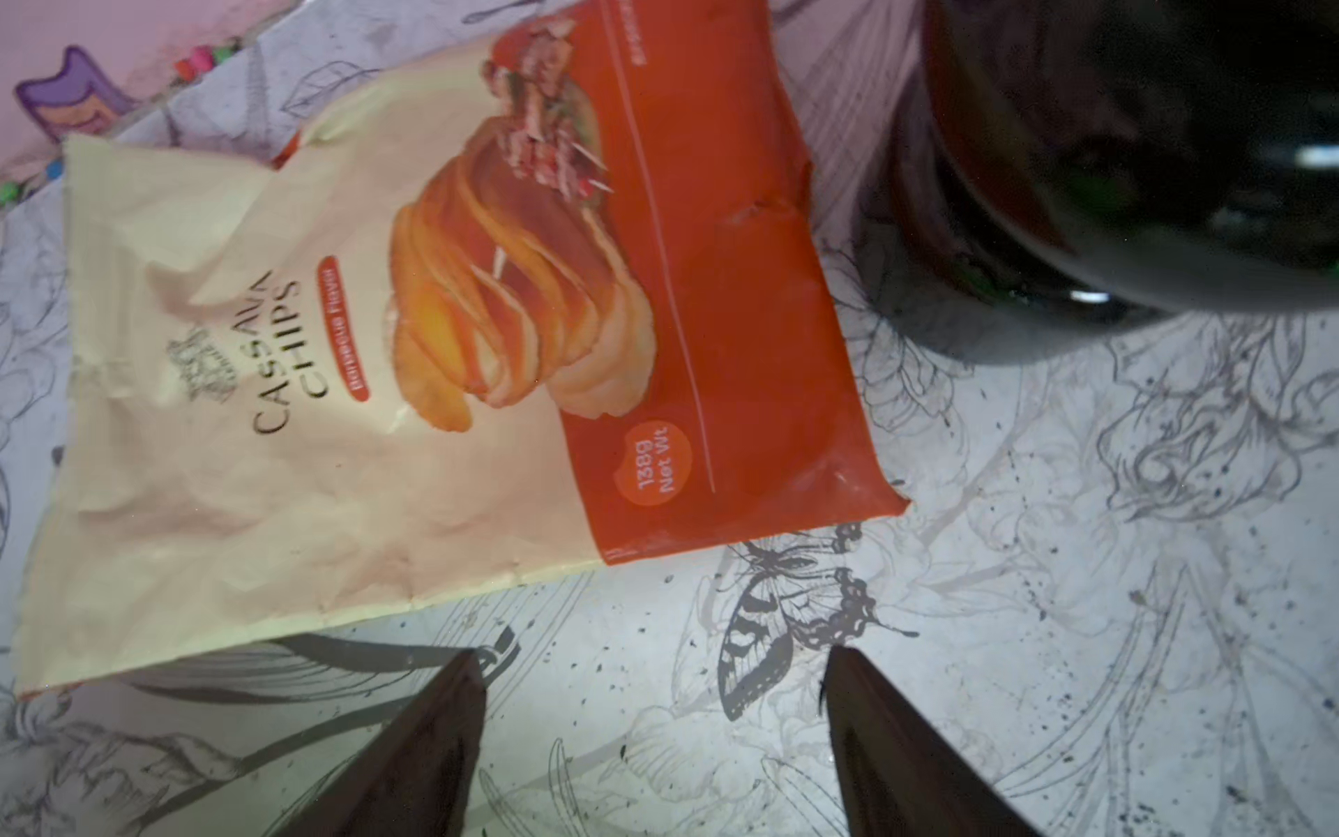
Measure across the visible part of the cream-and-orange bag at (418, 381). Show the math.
Real size ≈ 18.2 cm
Endpoints: (359, 90), (462, 595)
Size in pixels = √((462 - 359)² + (595 - 90)²) = 515 px
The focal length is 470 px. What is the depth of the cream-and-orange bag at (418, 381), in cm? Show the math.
Distance from the camera = focal length · real size / size in pixels = 470 · 18.2 / 515 = 16.6 cm
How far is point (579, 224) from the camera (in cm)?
15.9
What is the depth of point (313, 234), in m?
0.175
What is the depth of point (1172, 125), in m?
0.065
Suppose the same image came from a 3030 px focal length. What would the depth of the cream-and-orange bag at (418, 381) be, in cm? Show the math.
Distance from the camera = focal length · real size / size in pixels = 3030 · 18.2 / 515 = 107.1 cm
